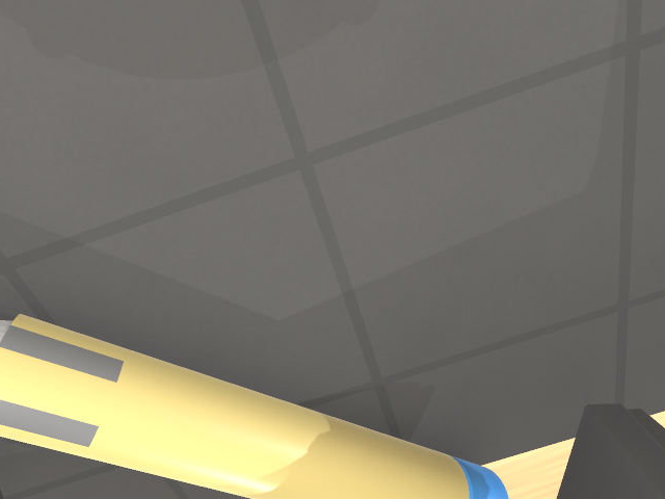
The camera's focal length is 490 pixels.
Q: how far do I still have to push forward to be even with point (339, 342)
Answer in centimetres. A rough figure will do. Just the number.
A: 1
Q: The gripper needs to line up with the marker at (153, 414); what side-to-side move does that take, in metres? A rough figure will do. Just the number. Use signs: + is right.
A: -0.02
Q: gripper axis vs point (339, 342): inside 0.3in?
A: No
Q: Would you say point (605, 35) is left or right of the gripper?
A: right
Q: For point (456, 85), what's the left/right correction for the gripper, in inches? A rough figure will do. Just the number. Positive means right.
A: 1
